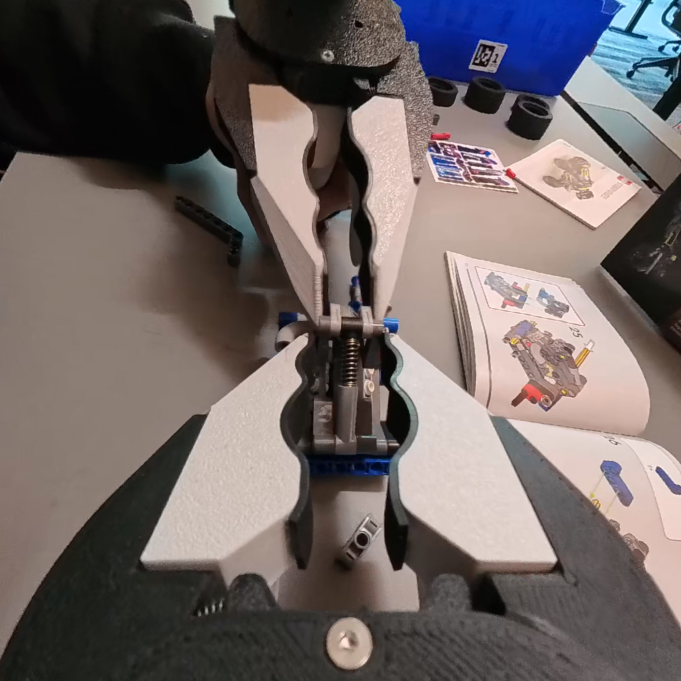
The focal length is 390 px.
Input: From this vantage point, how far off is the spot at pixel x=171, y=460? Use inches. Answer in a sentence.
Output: The spot at pixel x=171, y=460 appears at a camera distance of 3.1 in.
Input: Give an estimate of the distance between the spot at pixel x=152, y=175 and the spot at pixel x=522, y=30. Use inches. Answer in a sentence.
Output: The Euclidean distance from the spot at pixel x=152, y=175 to the spot at pixel x=522, y=30 measures 18.6 in.
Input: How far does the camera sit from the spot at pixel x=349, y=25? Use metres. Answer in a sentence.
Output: From where the picture was taken, the spot at pixel x=349, y=25 is about 0.179 m away.
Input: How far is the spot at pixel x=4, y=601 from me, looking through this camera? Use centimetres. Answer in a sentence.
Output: In this image, the depth of the spot at pixel x=4, y=601 is roughly 12.4 cm.
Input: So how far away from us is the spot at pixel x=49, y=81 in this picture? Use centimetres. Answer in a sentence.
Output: The estimated depth of the spot at pixel x=49, y=81 from the camera is 25.2 cm.
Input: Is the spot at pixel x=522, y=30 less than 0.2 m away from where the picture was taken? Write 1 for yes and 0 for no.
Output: 0
